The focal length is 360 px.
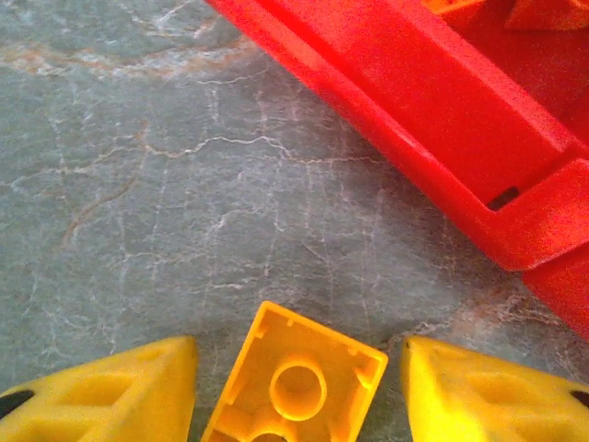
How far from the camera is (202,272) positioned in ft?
0.352

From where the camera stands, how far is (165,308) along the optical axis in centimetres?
10.6

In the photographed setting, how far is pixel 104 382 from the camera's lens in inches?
2.77

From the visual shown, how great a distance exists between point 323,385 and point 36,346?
85mm

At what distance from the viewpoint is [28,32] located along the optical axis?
11.9cm

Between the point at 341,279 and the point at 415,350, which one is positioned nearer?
the point at 415,350

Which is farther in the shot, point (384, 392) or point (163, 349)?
point (384, 392)

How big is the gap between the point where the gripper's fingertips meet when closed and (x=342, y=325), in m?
0.018

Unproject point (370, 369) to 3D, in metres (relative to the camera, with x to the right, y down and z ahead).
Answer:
(0.017, 0.036, 0.086)

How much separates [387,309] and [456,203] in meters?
0.042

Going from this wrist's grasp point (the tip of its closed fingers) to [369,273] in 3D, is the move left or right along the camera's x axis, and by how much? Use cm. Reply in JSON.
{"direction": "right", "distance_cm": 2.1}

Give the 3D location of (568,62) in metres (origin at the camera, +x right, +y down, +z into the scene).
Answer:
(0.085, -0.049, 0.112)

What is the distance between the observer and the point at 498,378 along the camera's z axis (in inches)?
2.76

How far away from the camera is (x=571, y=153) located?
0.066 metres

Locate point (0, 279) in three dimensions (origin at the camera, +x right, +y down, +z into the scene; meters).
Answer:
(-0.090, 0.018, 0.107)

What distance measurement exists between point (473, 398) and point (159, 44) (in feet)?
0.425

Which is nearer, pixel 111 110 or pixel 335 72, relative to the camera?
pixel 335 72

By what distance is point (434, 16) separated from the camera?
71 millimetres

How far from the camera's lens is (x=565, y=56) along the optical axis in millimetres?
112

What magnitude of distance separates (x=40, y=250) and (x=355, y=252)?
96 mm

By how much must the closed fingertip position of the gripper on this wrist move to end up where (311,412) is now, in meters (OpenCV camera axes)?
(0.003, 0.011, -0.009)

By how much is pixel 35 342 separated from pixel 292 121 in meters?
0.101

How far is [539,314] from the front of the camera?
105 millimetres

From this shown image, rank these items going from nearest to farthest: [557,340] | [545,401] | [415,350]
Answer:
[545,401] < [415,350] < [557,340]

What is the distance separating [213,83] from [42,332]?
0.092m

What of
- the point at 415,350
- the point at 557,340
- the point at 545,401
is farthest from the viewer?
the point at 557,340

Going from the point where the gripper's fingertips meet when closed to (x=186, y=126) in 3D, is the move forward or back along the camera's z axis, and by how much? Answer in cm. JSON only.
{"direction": "forward", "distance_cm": 2.1}
